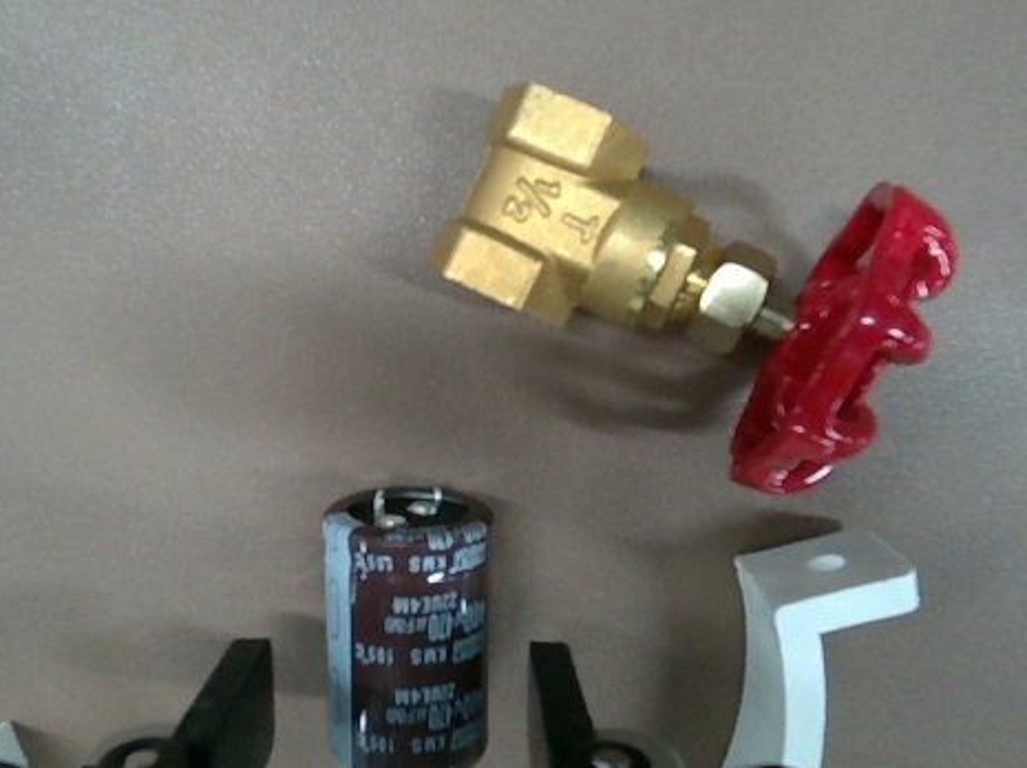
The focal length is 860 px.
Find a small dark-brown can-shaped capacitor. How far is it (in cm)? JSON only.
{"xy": [407, 548], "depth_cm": 14.1}
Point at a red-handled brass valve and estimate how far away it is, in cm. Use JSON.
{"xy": [564, 230], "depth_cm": 13.7}
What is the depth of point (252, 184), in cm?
15.6
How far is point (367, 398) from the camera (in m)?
0.16
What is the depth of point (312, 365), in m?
0.16
